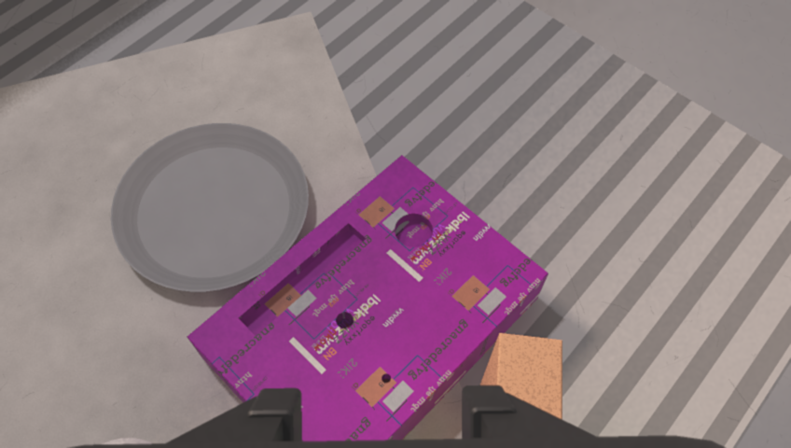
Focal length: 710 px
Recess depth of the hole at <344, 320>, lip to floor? 0.01m
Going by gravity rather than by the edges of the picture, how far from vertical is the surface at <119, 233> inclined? 52°
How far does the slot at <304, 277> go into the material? 0.01m
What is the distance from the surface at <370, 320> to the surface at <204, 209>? 0.16m
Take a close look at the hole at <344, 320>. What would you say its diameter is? 0.01m
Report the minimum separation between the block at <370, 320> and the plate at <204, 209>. 0.01m
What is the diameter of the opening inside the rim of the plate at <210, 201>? 0.13m
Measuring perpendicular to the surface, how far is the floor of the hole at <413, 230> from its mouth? 0.01m
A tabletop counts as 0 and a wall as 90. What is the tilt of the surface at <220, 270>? 0°
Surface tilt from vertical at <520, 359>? 90°
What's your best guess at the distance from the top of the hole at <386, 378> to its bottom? 0.01m
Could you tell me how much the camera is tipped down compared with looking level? 61°
